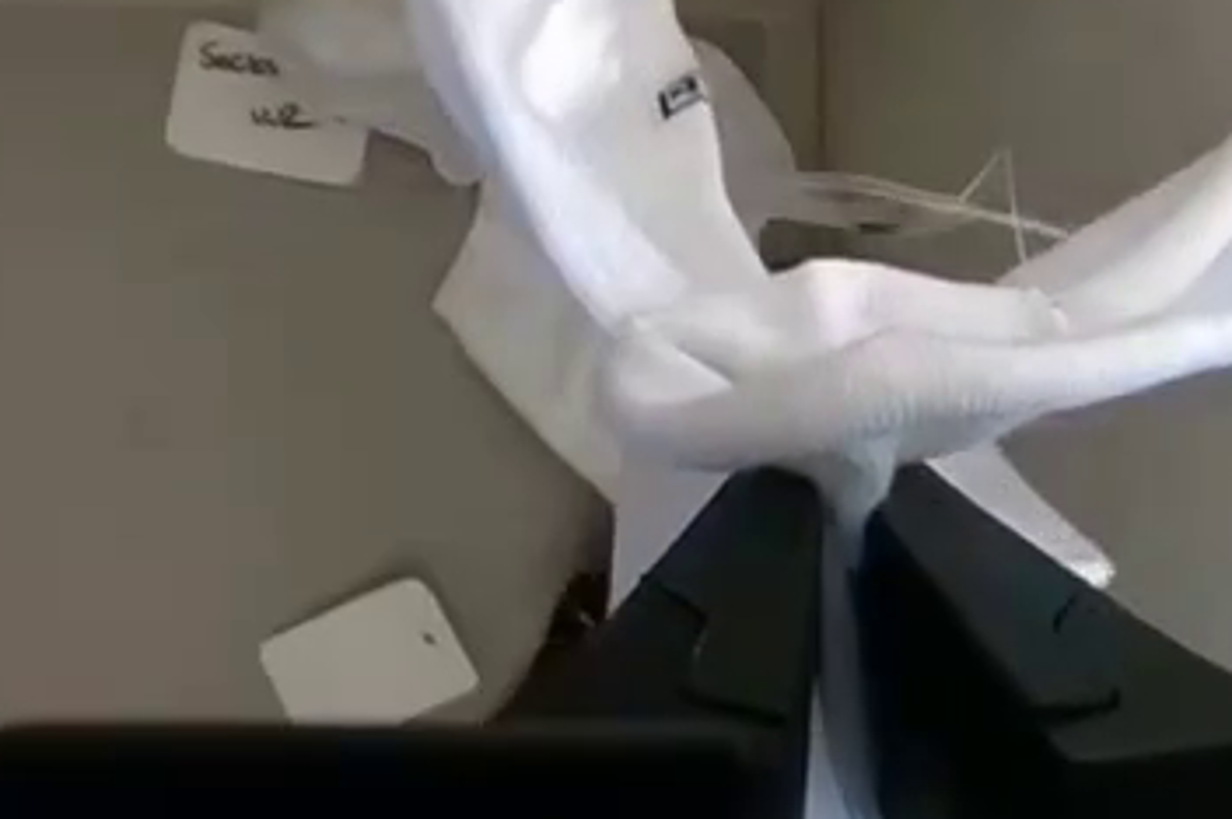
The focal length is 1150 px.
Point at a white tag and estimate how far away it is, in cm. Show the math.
Pixel: (260, 120)
Opposite edges: (177, 84), (362, 124)
Apparent size = sqrt((362 - 177)^2 + (124 - 84)^2) = 189 px
Actual size: about 4.8 cm
Distance from the camera = focal length * actual size / apparent size = 1150 * 4.8 / 189 = 29.2 cm
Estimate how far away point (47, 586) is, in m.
0.29
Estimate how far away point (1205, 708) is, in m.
0.06
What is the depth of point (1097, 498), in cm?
20.9
